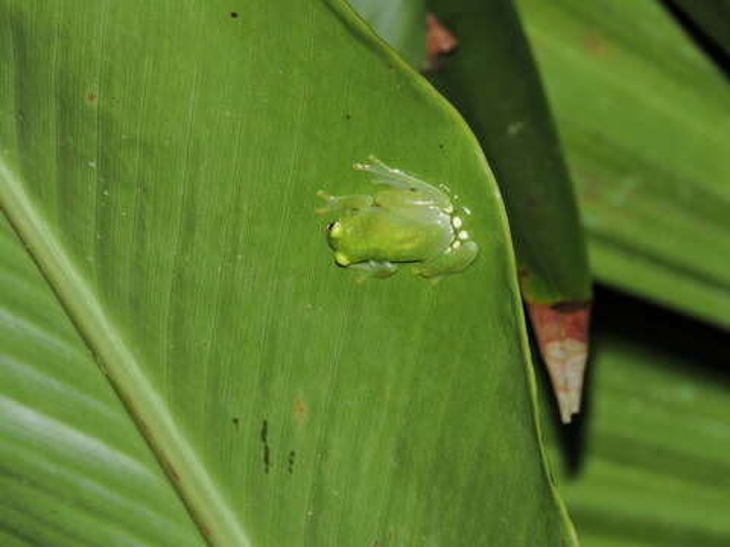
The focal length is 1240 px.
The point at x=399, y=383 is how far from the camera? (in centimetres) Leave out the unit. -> 21.1
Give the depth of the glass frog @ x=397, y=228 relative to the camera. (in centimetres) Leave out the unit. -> 23.4
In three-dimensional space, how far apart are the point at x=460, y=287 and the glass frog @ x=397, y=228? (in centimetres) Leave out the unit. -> 3.4
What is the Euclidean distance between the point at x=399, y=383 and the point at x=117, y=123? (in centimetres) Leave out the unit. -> 6.4
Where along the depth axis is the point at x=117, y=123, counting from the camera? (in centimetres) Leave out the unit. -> 20.6
